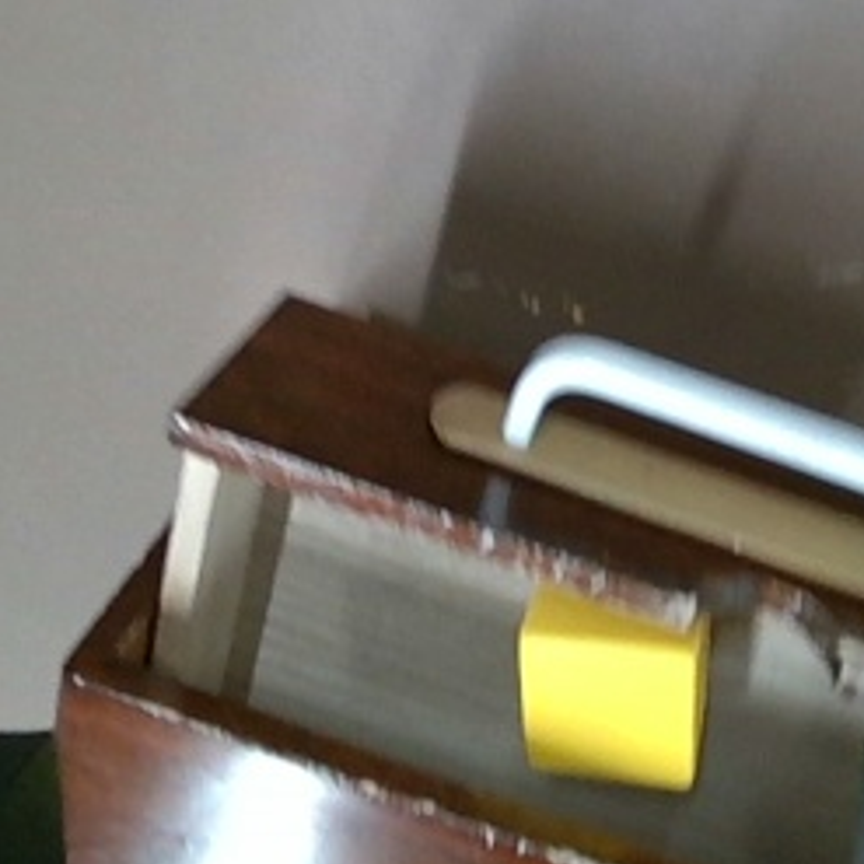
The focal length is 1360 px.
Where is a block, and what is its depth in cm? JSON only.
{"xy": [606, 690], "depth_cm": 38.1}
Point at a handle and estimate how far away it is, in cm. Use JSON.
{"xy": [834, 466], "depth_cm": 35.4}
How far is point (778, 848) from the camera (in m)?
0.446
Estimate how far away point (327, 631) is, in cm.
45.7
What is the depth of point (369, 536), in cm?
43.6
